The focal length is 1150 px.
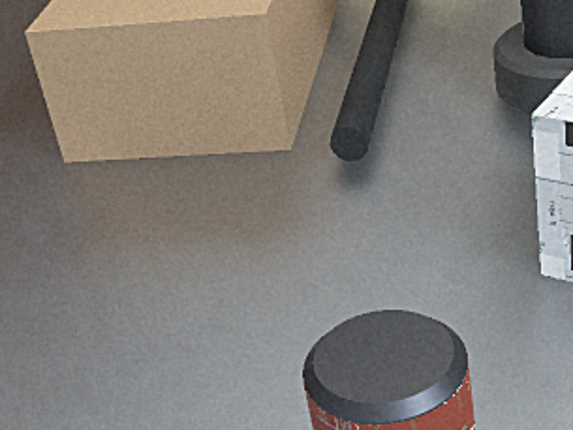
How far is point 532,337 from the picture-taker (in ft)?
1.85

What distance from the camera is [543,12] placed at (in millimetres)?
719

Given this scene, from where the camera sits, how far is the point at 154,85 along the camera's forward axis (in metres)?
0.75

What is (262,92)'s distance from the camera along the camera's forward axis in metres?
0.74

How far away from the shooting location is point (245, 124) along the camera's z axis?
0.75 metres

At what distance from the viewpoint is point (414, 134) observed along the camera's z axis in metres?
0.75

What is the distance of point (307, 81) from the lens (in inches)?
32.22
